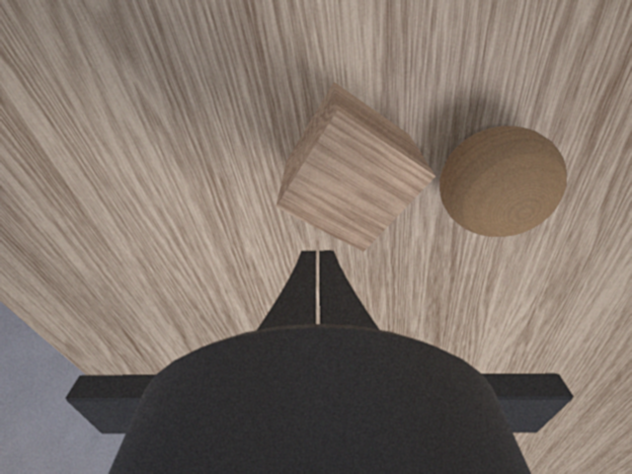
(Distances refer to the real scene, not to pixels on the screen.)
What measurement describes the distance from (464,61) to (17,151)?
25.9 centimetres

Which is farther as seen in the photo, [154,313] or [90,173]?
[154,313]

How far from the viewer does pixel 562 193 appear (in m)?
0.14

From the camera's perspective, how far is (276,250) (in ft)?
0.76

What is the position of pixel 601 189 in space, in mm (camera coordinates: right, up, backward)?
(180, 30, -194)

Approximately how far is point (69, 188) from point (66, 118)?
49mm

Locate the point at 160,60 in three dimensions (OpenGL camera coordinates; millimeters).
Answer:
(-78, 89, -155)

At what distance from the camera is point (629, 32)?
0.473 ft

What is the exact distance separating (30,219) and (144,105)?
0.13m

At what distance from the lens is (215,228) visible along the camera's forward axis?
0.720ft

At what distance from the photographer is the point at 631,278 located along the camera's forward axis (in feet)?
0.79

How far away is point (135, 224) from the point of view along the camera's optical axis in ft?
0.72

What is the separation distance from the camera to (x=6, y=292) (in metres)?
0.27

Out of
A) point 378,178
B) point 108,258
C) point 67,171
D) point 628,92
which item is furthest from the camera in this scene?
point 108,258

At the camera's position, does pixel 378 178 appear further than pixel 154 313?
No

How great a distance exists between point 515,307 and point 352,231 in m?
0.20

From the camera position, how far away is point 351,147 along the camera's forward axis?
12.7cm
